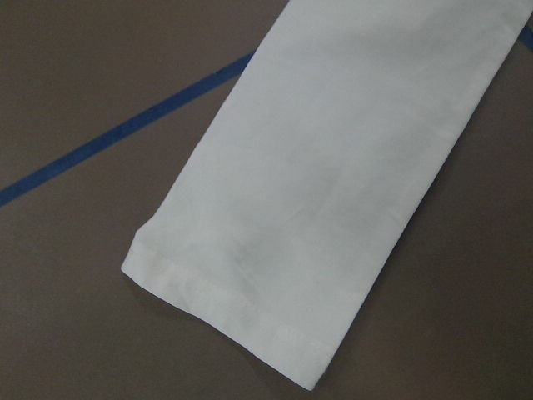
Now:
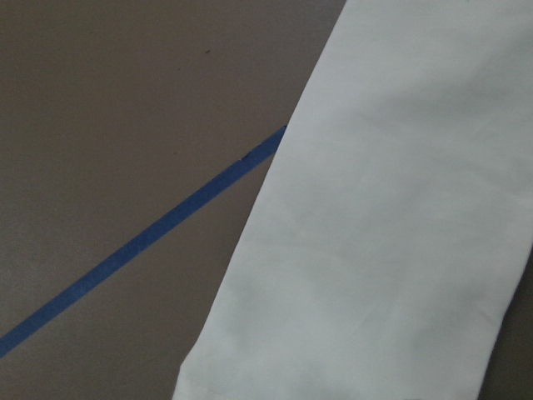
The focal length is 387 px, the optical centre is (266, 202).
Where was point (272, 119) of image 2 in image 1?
[245, 41]
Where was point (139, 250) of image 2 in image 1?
[112, 140]
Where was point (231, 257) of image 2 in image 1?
[193, 153]
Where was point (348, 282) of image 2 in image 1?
[289, 180]
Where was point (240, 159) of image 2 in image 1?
[212, 72]
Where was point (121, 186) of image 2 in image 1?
[102, 85]
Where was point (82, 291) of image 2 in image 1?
[57, 170]
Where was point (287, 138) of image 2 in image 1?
[256, 58]
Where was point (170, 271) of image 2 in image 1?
[138, 159]
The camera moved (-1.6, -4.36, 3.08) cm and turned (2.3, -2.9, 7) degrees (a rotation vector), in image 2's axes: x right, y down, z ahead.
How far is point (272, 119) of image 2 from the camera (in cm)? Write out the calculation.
In image 1: (245, 41)
Lens distortion: small
With the camera's turn undone = (245, 41) rotated by (-2.3, 2.9, -7) degrees = (247, 62)
Parallax in y = 62 - 119 = -57 px
Pixels from centre = 62 - 202 = -140 px
Depth = (focal length × move down - pixels from centre × move ahead) / parallax = (387 × (-4.36) - (-140) × 3.08) / (-57) = (-1687.32 - (-431.2)) / (-57) = -1256.12 / (-57) = 22.0 cm
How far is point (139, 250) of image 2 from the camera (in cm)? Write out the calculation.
In image 1: (112, 140)
Lens distortion: small
With the camera's turn undone = (112, 140) rotated by (-2.3, 2.9, -7) degrees = (130, 174)
Parallax in y = 174 - 250 = -76 px
Pixels from centre = 174 - 202 = -28 px
Depth = (focal length × move down - pixels from centre × move ahead) / parallax = (387 × (-4.36) - (-28) × 3.08) / (-76) = (-1687.32 - (-86.24)) / (-76) = -1601.08 / (-76) = 21.1 cm
